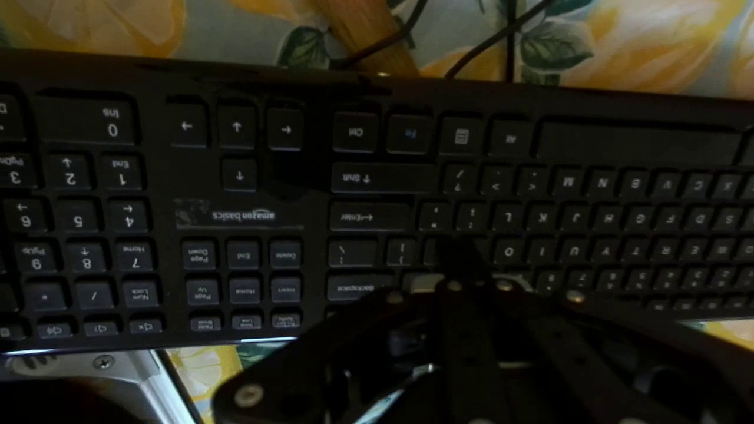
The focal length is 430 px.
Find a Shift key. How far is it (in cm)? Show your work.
Position in the image: (383, 178)
Opposite edges: (332, 178), (436, 179)
Apparent size = √((436 − 332)² + (179 − 178)²) = 104 px
Real size ≈ 4.8 cm
Distance = focal length × real size ÷ apparent size = 430 × 4.8 ÷ 104 = 19.8 cm
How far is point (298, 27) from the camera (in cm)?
19.3
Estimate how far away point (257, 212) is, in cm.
19.5
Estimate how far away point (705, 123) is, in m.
0.22
